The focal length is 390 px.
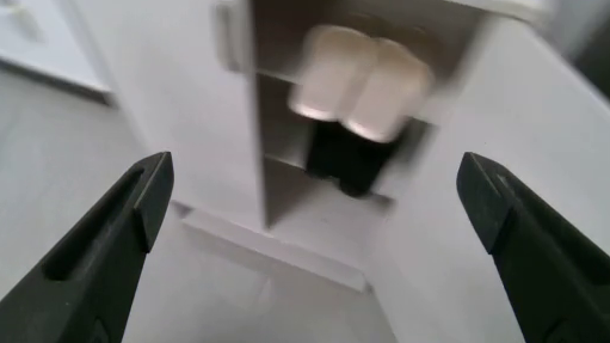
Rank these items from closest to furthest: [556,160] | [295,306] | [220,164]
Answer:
[556,160]
[220,164]
[295,306]

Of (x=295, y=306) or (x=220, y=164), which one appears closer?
(x=220, y=164)

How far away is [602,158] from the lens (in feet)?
1.038

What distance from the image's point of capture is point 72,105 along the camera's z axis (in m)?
1.371

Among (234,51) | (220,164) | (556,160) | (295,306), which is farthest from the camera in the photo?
(295,306)

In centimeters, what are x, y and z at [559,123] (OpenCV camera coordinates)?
(21.8, -4.1, 34.5)

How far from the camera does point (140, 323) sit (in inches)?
40.56

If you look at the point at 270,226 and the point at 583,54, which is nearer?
the point at 583,54

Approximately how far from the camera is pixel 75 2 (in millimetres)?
526

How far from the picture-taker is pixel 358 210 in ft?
3.371

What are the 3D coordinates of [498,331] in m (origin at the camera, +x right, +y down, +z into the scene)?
(0.251, 0.208, 0.511)

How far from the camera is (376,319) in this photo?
1053 millimetres

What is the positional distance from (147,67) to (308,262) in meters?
0.702

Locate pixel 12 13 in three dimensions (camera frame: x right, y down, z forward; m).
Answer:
(-0.845, -0.455, 1.113)

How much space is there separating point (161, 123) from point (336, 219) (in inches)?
19.72

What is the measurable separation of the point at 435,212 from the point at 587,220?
0.241 meters

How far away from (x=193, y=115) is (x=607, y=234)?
0.569 meters

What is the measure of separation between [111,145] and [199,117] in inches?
31.04

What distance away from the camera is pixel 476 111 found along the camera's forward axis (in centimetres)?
44.0

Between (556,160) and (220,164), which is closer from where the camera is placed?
(556,160)

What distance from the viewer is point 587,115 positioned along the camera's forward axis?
1.040 feet

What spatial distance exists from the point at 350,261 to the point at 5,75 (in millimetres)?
1432

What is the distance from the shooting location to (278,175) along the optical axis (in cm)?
106.8
